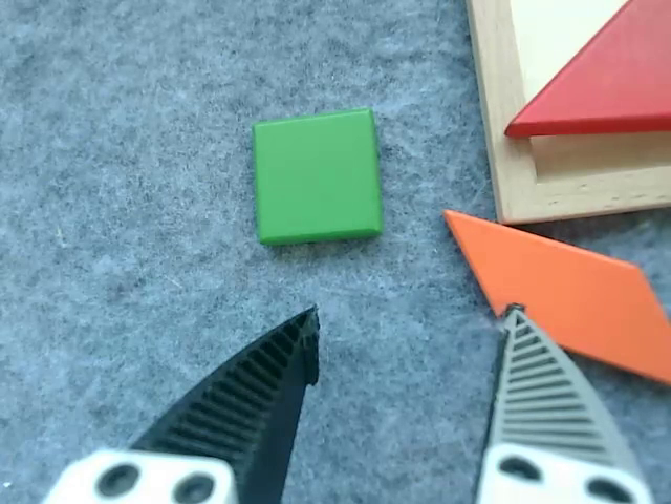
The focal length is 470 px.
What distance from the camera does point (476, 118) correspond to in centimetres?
13.4

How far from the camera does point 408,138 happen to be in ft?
0.445

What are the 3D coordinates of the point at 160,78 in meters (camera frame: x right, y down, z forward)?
(-0.055, -0.054, 0.148)

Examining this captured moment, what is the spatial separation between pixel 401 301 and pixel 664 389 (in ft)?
0.227

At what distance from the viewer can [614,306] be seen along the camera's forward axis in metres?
0.115

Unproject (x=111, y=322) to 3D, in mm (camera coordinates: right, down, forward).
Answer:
(-68, 22, 143)

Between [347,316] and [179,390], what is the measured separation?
2.12 inches

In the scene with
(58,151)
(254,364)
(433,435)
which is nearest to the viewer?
(254,364)

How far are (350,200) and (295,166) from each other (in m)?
0.018

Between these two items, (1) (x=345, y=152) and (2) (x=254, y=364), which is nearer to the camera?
(2) (x=254, y=364)

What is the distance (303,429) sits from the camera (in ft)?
0.433

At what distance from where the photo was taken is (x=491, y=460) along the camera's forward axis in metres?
0.080

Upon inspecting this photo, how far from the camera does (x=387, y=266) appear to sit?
0.133m

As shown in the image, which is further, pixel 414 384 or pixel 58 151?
pixel 58 151

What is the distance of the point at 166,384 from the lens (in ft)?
0.456

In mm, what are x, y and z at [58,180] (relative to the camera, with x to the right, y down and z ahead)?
(-88, -22, 150)

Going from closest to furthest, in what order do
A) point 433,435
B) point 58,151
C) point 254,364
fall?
point 254,364, point 433,435, point 58,151

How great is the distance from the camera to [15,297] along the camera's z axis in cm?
14.8

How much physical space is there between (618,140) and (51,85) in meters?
0.169

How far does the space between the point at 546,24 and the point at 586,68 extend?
0.021 m

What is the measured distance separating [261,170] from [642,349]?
0.106 m

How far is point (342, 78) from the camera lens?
5.51 inches

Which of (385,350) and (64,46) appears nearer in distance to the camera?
(385,350)
